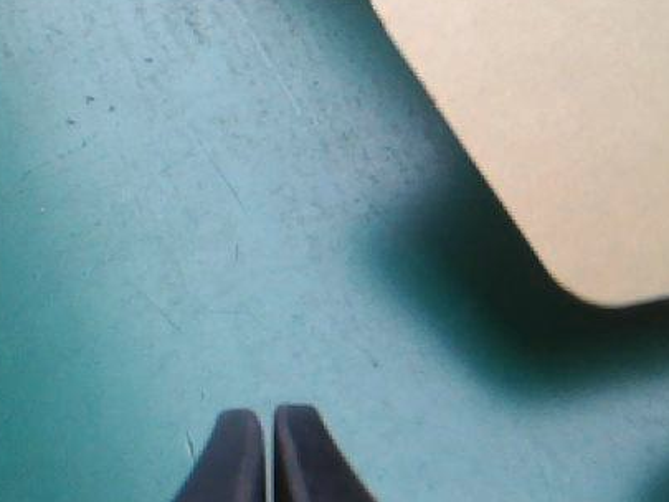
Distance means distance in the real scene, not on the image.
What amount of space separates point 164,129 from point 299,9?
0.278ft

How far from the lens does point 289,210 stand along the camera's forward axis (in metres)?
0.295

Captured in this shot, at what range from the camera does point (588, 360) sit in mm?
269

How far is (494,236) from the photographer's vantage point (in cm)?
29.3

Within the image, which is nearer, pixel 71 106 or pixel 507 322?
pixel 507 322

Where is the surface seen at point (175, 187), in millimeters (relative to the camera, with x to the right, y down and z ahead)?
(-59, -24, 299)

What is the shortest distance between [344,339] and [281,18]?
15.2 centimetres

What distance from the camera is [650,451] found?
0.254 meters

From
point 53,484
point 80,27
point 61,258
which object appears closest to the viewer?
point 53,484

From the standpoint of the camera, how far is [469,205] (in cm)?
29.9

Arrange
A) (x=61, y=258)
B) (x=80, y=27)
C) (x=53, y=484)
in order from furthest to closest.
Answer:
(x=80, y=27)
(x=61, y=258)
(x=53, y=484)

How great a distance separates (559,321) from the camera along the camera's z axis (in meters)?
0.276

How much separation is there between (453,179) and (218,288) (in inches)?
3.78

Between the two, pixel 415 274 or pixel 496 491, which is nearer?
pixel 496 491

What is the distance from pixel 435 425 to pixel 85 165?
15.9cm

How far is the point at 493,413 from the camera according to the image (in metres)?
0.258

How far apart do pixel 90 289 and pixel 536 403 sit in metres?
0.150

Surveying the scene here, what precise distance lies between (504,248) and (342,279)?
2.27 inches

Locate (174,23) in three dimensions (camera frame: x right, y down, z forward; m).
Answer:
(-0.068, -0.097, 0.344)

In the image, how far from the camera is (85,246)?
0.284 metres

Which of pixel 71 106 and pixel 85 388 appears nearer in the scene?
pixel 85 388

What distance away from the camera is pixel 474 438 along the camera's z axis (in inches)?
9.99

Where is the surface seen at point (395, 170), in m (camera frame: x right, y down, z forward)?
(0.022, -0.030, 0.306)
